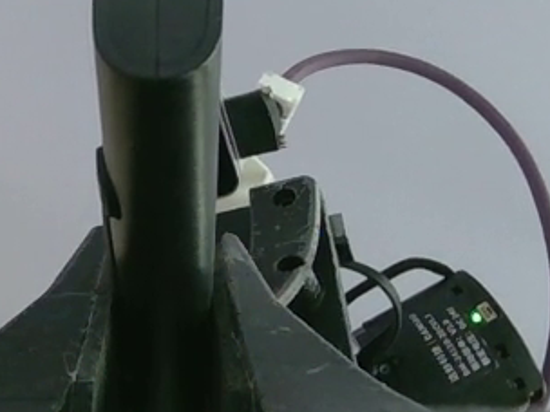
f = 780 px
is the camera less than 20 cm away from point (x=362, y=382) yes
Determine the distance from point (x=221, y=326) to the spot at (x=158, y=132). Estimated: 4.0 cm.
Looking at this photo, what's the depth of the spot at (x=158, y=132)? Approximately 8.3 cm.
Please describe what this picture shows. The picture shows dark gripper or mount parts in front of a plain grey background, with a curved purple cable attached to a white connector and a black device bearing white printed text and a lit green indicator at the lower right.
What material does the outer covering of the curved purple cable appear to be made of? Flexible plastic or rubber
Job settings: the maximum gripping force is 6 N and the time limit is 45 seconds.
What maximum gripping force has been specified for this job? The maximum gripping force specified for this job is 6 N.
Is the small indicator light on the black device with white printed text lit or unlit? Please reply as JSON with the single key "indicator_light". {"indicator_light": "lit"}
